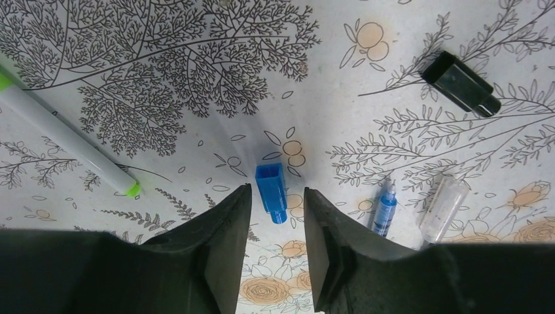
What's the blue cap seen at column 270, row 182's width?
1.3 cm
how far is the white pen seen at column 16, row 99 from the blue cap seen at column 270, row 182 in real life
11.9 cm
